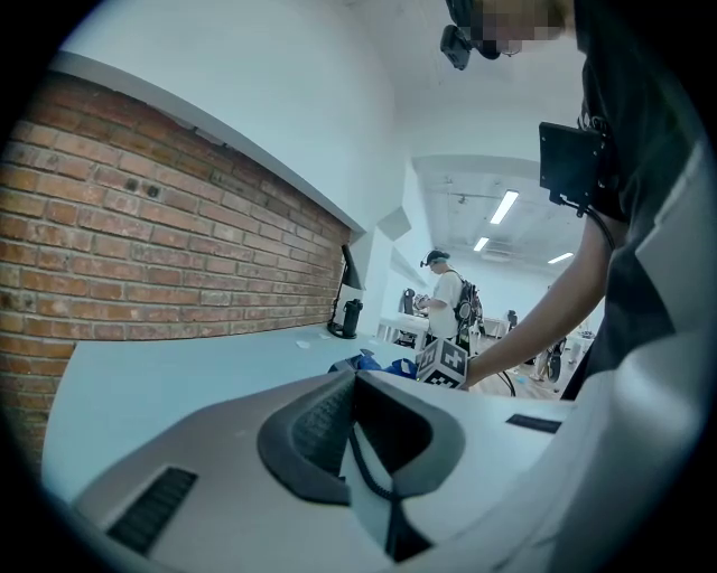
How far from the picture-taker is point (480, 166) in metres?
1.050

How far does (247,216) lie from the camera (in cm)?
54.7

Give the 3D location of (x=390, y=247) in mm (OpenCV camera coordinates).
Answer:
(271, -317, 1419)

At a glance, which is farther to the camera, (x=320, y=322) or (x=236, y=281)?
(x=320, y=322)

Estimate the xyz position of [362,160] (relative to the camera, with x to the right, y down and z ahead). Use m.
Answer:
(0.022, -0.761, 0.897)

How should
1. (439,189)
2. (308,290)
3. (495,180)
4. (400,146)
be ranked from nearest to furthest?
(308,290), (400,146), (495,180), (439,189)

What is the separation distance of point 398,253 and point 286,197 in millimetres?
1505

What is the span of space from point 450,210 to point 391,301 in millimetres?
2915

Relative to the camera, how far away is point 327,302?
3.575 feet

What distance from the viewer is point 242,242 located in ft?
1.819

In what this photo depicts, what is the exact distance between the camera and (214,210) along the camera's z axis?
0.437 meters

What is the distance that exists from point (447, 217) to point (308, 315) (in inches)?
176.03

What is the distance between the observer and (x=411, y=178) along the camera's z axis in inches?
48.49

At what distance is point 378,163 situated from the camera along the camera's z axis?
3.531 ft

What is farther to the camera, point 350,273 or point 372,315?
point 372,315

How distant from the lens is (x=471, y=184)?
8.515ft

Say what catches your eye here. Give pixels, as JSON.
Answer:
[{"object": "cloth", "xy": [368, 365]}]

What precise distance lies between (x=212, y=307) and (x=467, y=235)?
5966mm
